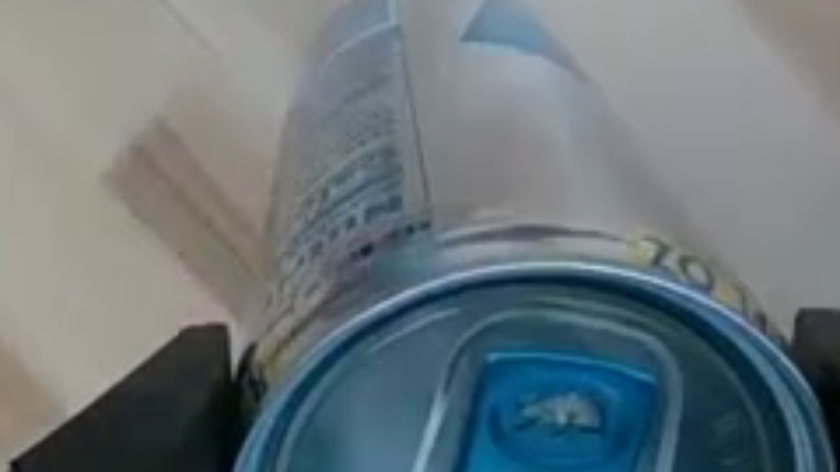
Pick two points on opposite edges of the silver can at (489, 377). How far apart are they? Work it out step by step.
Actual size ≈ 4.3 cm
Opposite edges: (258, 343), (819, 427)
Size in pixels = √((819 - 258)² + (427 - 343)²) = 567 px
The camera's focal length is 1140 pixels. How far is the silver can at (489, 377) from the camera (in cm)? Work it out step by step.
Depth = focal length × actual size / size in pixels = 1140 × 4.3 / 567 = 8.6 cm
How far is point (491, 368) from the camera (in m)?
0.089
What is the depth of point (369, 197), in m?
0.103
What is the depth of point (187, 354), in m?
0.098
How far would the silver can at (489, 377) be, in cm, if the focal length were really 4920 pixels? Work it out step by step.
Depth = focal length × actual size / size in pixels = 4920 × 4.3 / 567 = 37.3 cm
